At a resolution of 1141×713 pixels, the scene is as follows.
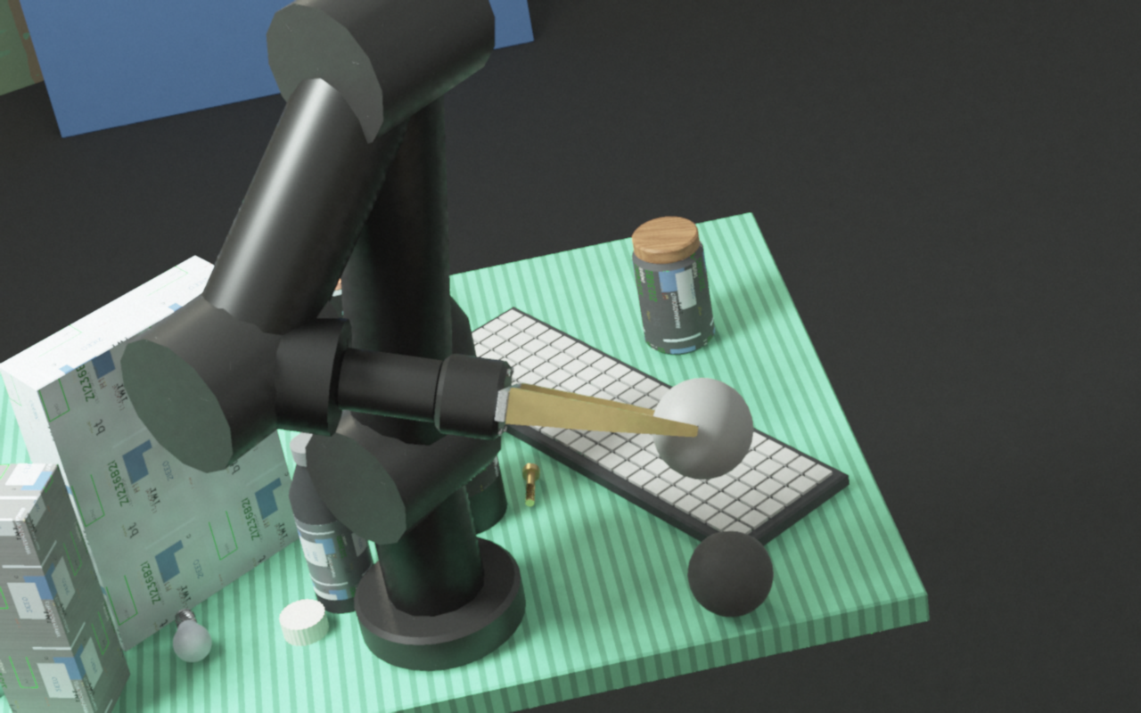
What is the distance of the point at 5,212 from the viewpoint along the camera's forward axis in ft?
13.130

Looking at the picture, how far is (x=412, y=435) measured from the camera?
1.657 meters

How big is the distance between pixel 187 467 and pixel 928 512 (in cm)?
135.8

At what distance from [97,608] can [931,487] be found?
147.8 centimetres

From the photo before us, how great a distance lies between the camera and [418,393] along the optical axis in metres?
1.470

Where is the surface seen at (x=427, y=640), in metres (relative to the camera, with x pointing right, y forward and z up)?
(-0.110, 1.739, -0.219)

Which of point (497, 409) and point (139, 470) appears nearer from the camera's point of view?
point (497, 409)

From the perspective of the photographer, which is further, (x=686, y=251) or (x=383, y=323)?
(x=686, y=251)

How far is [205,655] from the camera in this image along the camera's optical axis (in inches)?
70.99

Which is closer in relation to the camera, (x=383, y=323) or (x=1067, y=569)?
(x=383, y=323)

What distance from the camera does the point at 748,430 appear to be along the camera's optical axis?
1462 millimetres

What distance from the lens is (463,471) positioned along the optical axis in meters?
1.702

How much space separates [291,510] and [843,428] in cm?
47.7

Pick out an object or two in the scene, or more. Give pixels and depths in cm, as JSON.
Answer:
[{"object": "ball", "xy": [730, 574], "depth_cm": 171.7}, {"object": "bolt", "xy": [530, 479], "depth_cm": 192.7}]

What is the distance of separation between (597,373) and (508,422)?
1.978 ft

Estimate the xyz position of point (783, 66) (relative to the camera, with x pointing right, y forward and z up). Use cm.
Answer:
(38.0, 402.1, 51.7)

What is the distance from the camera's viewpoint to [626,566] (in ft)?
6.005

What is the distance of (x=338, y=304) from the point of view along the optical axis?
6.757 feet
